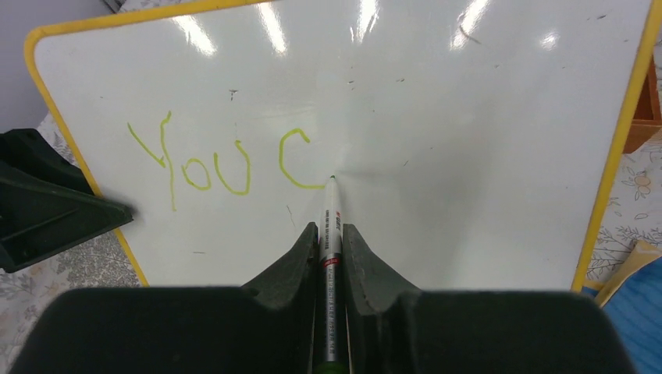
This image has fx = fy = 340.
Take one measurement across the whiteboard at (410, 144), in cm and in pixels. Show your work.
Real size ≈ 34.2 cm
Edges: (70, 144), (610, 144)
Apparent size = 610 - 70 = 540 px
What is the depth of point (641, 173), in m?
0.332
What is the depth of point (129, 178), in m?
0.246
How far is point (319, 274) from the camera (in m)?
0.114
